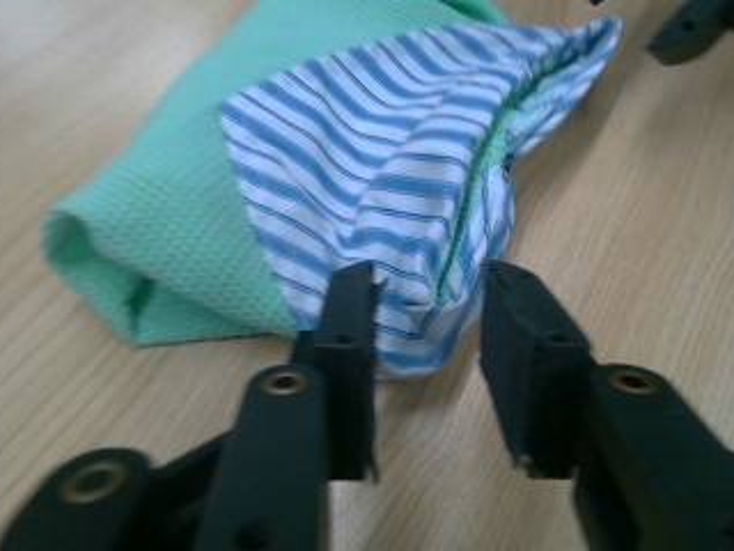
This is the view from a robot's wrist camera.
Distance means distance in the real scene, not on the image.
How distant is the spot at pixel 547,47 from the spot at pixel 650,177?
0.056 metres

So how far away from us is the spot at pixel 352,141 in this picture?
0.152 metres

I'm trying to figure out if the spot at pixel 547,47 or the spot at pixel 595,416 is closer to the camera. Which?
the spot at pixel 595,416

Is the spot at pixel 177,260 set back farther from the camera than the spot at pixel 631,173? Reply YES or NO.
NO

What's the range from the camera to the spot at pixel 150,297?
0.147 metres

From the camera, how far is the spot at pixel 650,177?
0.162 metres

